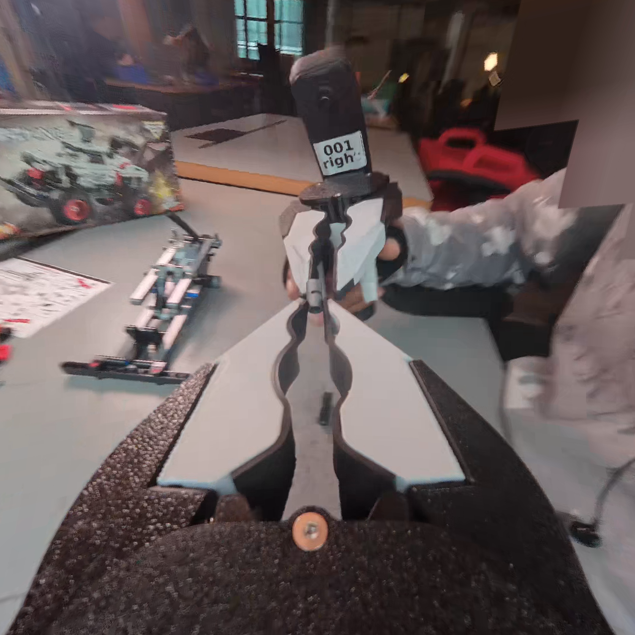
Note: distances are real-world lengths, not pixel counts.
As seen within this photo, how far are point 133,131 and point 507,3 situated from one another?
557.4 centimetres

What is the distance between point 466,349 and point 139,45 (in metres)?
3.915

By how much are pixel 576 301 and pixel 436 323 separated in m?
0.131

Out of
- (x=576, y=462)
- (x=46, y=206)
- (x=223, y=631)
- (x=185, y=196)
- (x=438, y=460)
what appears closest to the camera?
(x=223, y=631)

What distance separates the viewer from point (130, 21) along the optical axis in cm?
300.0

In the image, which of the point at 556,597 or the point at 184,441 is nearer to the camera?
the point at 556,597

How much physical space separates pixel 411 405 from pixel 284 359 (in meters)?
0.041

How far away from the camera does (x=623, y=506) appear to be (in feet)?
0.545

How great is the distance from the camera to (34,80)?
567 mm

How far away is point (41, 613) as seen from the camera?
0.145 ft

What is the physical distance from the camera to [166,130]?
19.35 inches

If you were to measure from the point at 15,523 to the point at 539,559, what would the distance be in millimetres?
249

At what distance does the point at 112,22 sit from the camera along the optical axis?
2893 millimetres

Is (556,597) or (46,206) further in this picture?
(46,206)

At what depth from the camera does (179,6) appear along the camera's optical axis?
11.007 feet

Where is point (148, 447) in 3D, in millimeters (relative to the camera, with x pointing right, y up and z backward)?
(-38, -30, -69)

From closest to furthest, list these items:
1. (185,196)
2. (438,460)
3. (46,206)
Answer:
(438,460) → (46,206) → (185,196)

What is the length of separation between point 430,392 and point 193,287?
1.015 ft

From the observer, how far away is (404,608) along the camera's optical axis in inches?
1.60

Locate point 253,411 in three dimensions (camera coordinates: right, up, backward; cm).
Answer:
(-1.7, -2.5, -7.8)

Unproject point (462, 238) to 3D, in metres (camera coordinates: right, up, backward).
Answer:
(0.166, 0.088, -0.352)

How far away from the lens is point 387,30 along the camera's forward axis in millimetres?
4241

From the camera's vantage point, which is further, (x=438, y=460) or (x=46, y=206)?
(x=46, y=206)
